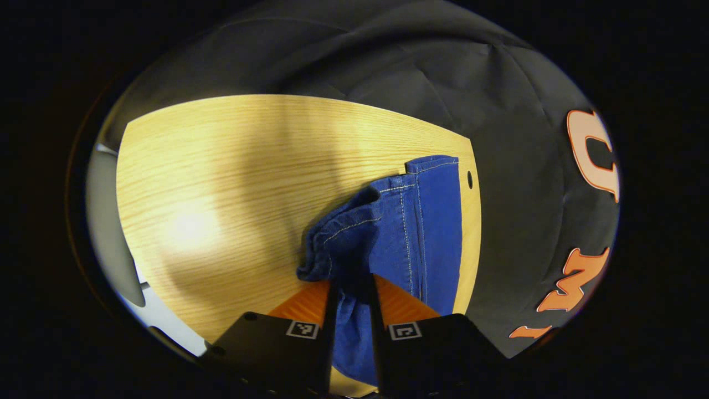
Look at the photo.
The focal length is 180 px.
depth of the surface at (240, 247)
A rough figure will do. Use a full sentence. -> The estimated depth of the surface at (240, 247) from the camera is 4 in.
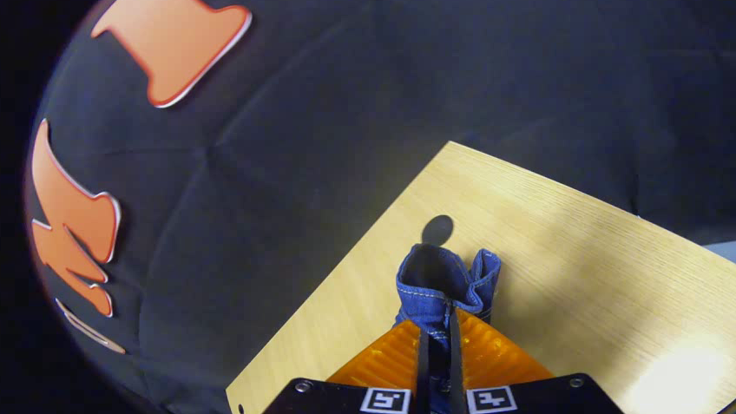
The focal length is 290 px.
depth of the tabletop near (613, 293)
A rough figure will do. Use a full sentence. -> The estimated depth of the tabletop near (613, 293) from the camera is 6 in.
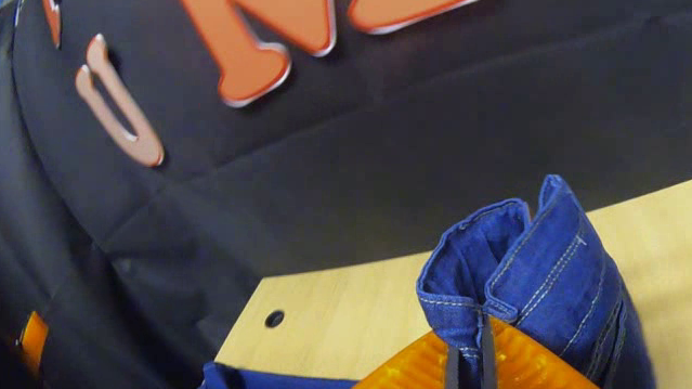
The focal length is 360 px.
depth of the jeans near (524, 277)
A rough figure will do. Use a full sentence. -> The estimated depth of the jeans near (524, 277) from the camera is 5 in.
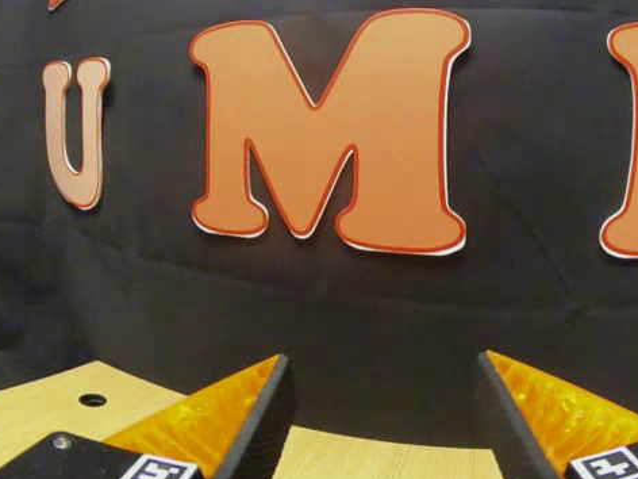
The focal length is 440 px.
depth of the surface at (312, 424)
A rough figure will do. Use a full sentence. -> The estimated depth of the surface at (312, 424) from the camera is 26 in.
